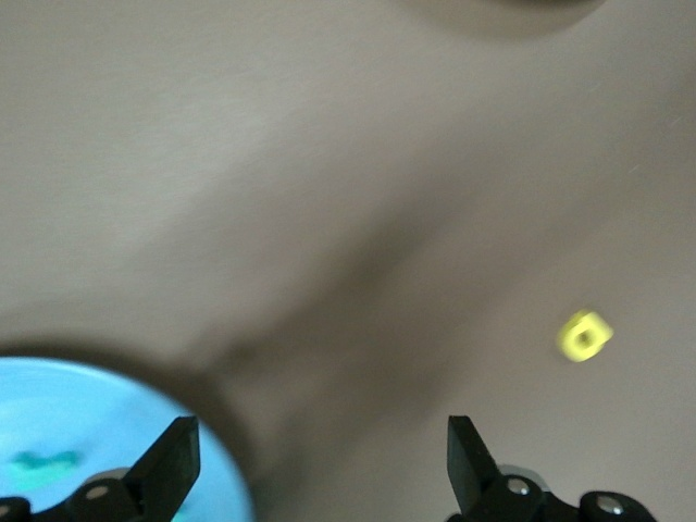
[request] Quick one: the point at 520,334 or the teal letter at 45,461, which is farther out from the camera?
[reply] The point at 520,334.
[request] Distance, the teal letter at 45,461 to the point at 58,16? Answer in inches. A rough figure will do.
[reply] The distance is about 8 inches.
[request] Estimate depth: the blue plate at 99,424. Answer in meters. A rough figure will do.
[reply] Estimated at 0.20 meters.
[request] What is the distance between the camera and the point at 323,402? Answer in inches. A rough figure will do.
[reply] The point at 323,402 sits about 9 inches away.
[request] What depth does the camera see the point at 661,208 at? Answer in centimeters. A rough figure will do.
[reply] 25 centimeters, roughly.
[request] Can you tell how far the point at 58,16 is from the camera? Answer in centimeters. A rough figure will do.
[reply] 18 centimeters from the camera.
